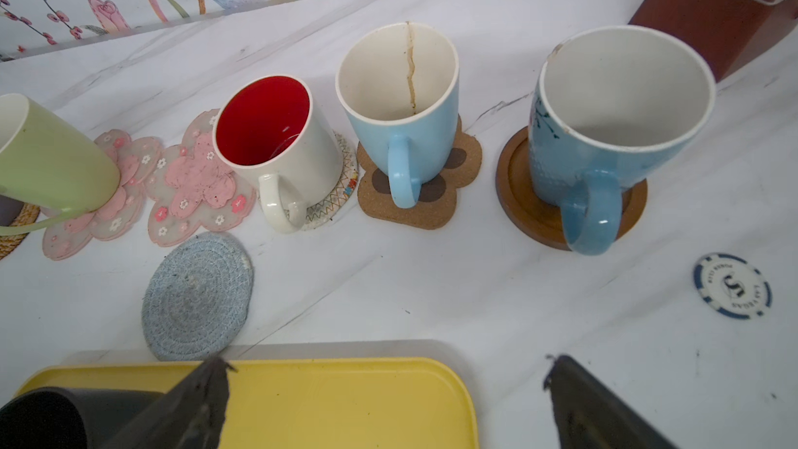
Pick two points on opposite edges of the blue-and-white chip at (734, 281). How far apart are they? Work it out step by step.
Actual size ~ 4.0 cm
Endpoints: (720, 313), (744, 260)
Apparent size = sqrt((744 - 720)**2 + (313 - 260)**2) = 58 px
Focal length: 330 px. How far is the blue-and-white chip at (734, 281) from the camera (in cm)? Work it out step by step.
Distance from the camera = focal length * actual size / apparent size = 330 * 4.0 / 58 = 22.8 cm
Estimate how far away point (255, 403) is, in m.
0.247
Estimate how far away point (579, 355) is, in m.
0.222
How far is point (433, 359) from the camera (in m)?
0.238
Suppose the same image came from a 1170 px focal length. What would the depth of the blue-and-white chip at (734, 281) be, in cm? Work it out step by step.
Distance from the camera = focal length * actual size / apparent size = 1170 * 4.0 / 58 = 80.7 cm
